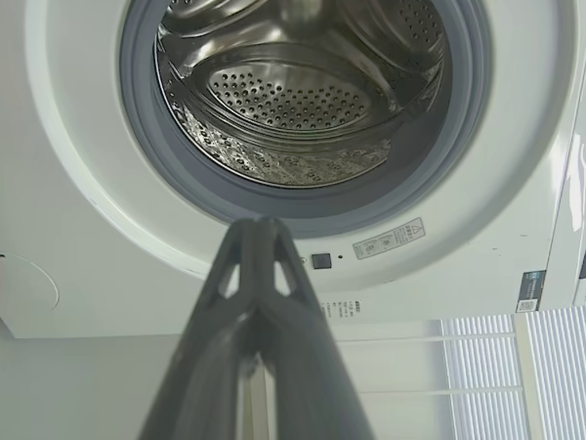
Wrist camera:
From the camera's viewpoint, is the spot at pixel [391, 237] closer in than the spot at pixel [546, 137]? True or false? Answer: False.
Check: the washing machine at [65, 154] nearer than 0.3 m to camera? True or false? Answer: False.
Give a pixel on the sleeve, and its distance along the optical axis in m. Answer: No sleeve in view, so I can't say.
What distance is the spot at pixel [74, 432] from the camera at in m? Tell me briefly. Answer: Roughly 0.836 m from the viewpoint.
